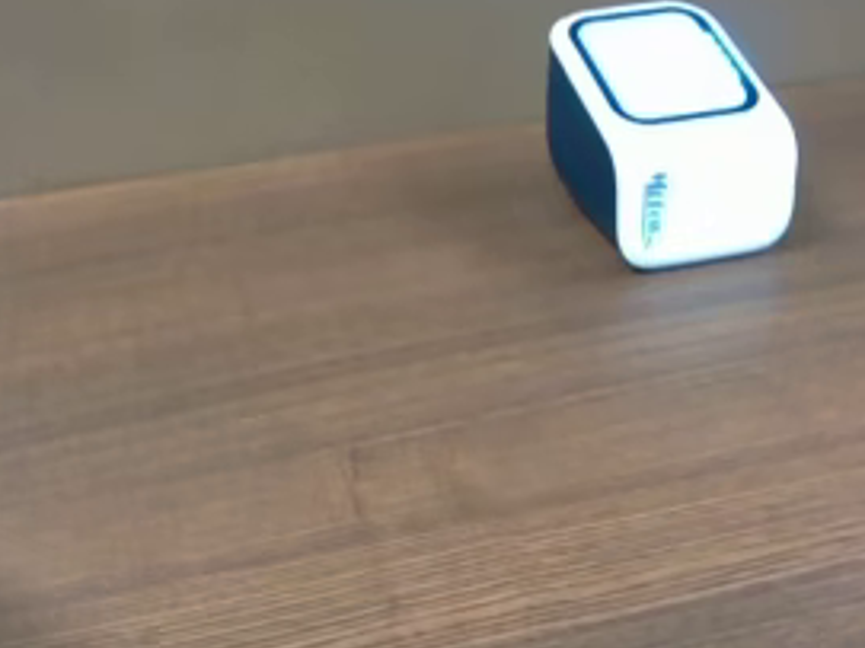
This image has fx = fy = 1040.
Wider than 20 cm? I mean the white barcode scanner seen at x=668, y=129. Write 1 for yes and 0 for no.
0
